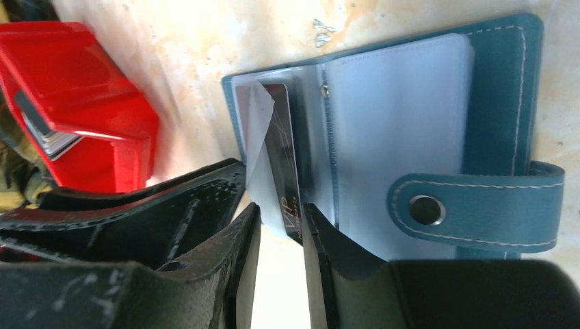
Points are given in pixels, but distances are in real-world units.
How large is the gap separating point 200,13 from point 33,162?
0.364 meters

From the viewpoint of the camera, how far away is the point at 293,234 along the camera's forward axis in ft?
0.598

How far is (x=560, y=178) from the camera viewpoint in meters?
0.084

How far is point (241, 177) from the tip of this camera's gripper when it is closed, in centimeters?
4.4

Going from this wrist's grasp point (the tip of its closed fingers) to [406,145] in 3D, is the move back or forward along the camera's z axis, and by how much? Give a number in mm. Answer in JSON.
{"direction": "back", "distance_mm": 33}

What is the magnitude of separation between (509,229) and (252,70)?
14.1 centimetres

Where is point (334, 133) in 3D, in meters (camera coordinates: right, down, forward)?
(0.021, -0.016, 0.140)

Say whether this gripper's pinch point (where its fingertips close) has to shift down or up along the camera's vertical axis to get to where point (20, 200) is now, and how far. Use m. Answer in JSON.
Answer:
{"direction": "down", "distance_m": 0.032}

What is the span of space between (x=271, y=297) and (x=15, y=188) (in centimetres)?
42.8

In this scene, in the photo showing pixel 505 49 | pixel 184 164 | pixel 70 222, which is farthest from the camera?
pixel 184 164

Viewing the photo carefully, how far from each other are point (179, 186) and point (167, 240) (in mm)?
31

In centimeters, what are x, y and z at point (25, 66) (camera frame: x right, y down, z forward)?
(-21.3, -8.1, 23.6)

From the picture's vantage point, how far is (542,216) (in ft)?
0.287

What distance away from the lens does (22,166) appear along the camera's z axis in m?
0.413

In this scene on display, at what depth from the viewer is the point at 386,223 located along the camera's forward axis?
13.8cm

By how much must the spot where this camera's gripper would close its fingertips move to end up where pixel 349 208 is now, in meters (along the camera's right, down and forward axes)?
(0.034, 0.001, 0.001)

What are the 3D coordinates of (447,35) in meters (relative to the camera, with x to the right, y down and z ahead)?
(0.051, -0.043, 0.095)

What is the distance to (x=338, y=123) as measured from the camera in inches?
5.34

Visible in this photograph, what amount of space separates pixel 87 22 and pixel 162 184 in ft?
0.722

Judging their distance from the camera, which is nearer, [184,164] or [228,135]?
[228,135]

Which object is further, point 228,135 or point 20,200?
point 20,200

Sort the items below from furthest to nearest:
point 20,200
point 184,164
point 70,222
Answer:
point 20,200 > point 184,164 > point 70,222

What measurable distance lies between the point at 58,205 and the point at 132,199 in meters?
0.040

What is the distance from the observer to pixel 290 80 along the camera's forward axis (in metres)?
0.150

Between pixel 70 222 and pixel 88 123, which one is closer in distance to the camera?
pixel 70 222

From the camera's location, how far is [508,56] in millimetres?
90

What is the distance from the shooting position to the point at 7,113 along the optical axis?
0.348 m
